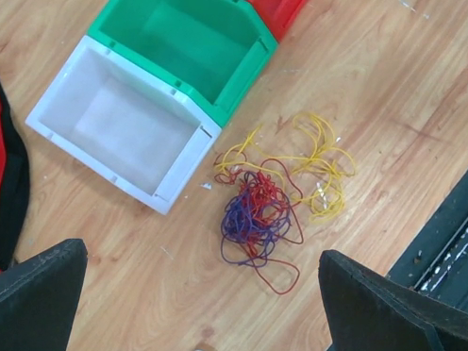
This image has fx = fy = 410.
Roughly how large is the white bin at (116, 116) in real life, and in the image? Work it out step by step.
Actual size ≈ 18.5 cm
Edge pixels: (55, 77), (194, 169)
Apparent size = √((194 − 55)² + (169 − 77)²) = 167 px
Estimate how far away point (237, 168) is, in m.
0.50
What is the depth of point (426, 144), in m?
0.47
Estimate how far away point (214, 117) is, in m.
0.46
